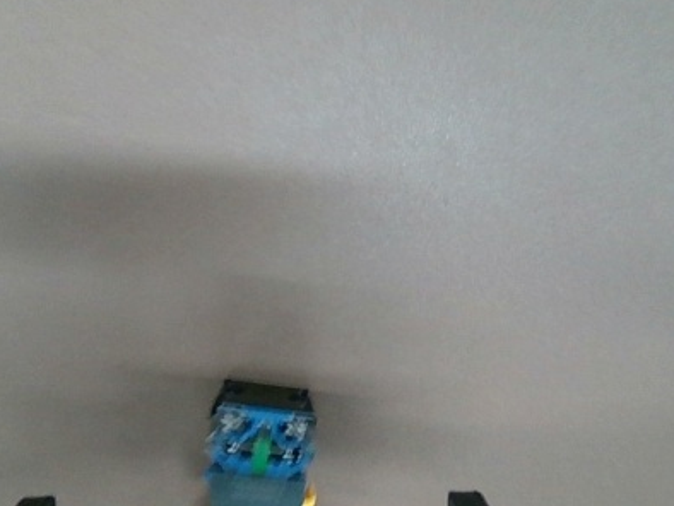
(1) Please tell me the depth of point [654, 205] as seen from the camera. Use inches. Leave out the unit.
Solution: 9.7
(2) Could you estimate how far point [606, 267] is from the camera, in inches? Leave out the unit.
Solution: 9.7
(3) What depth would a depth sensor at the camera report for point [342, 19], in inches? Leave out the unit.
Solution: 8.9
(4) What distance is there between point [402, 387] and point [91, 385], in inches? Leave out the unit.
Solution: 4.5
(5) what depth is point [84, 88] at
Use inches. Leave out the unit.
Solution: 8.7
(6) What's the camera's distance to point [269, 79], in inches? Leave out the unit.
Solution: 8.9
(7) What's the range from the camera to point [91, 385], in inches? Leave out the unit.
Solution: 9.3
